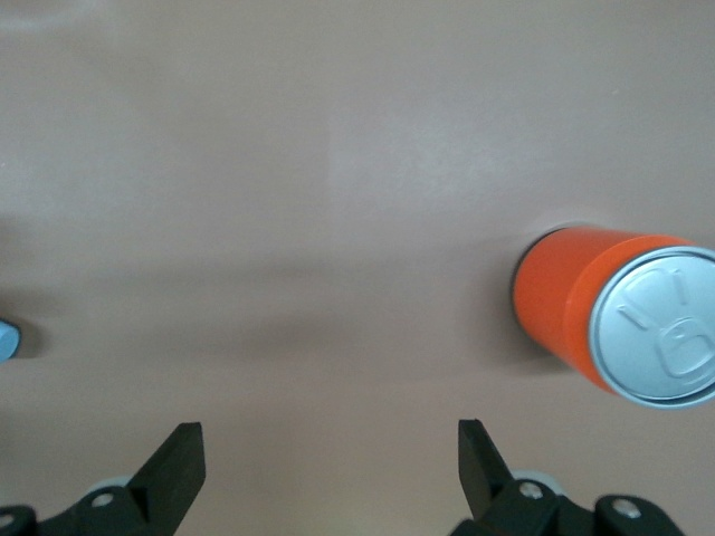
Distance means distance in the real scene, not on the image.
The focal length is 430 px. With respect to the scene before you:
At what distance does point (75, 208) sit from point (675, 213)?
85.2 centimetres

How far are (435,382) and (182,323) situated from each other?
0.386m

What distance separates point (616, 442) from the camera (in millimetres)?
656

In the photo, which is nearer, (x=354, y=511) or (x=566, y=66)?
(x=566, y=66)

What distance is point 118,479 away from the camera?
2.231 ft

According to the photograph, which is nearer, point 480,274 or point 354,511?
point 480,274

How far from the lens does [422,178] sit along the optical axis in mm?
600

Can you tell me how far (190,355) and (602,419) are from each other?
0.630 m

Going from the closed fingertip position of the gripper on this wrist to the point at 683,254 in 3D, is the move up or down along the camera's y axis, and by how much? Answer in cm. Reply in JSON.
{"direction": "up", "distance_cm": 7.5}

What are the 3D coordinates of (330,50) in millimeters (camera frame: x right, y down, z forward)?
(-41, -294, 577)

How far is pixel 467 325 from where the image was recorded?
631 millimetres

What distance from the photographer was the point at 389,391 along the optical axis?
2.131 feet

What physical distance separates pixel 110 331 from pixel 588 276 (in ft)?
2.122

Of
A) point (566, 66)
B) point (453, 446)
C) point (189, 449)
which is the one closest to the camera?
point (189, 449)

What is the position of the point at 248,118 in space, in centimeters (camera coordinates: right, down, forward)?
(-15.4, -20.8, 59.2)

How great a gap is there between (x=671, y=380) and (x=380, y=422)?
1.259 ft

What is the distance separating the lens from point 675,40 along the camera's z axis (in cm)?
56.8

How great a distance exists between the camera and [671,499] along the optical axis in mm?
668

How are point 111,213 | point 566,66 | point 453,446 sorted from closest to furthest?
1. point 566,66
2. point 111,213
3. point 453,446

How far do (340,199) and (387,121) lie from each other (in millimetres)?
124

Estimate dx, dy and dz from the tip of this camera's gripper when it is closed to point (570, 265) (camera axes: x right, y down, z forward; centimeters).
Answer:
(24.6, -6.5, 31.8)

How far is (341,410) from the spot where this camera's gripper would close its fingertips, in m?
0.515

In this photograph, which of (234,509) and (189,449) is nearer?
(189,449)

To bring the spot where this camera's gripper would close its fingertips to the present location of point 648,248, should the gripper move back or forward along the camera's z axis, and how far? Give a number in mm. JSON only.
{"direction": "forward", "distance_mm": 250}

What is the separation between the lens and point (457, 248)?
61.4cm

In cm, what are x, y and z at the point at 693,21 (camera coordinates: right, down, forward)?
(43.6, -32.5, 56.4)

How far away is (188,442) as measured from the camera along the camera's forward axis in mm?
137
